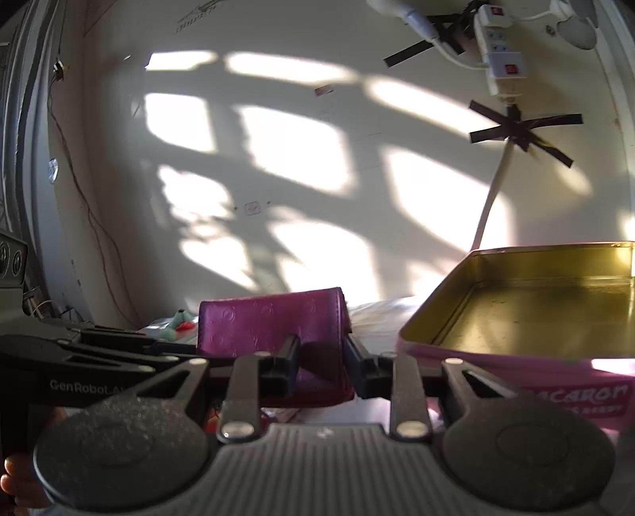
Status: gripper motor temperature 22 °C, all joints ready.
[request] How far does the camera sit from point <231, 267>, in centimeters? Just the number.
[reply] 60.5
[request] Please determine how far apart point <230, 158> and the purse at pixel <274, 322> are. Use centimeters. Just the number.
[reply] 48.7
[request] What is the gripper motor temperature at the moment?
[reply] The gripper motor temperature is 22 °C.
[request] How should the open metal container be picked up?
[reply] Grip it gently by a side wall and keep it level, taking care around the thin metal rim.
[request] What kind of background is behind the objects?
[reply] A pale, sunlit wall
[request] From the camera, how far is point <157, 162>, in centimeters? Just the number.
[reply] 57.1
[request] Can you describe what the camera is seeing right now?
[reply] A dark gripper fills the bottom of the view, with a shiny magenta purse or wallet in front of it and an open tin with a gold-coloured inside to the right. Behind them is a pale wall with patches of sunlight, and a white power strip and cables are fixed to it with black tape. Some fingers show at the lower left edge.
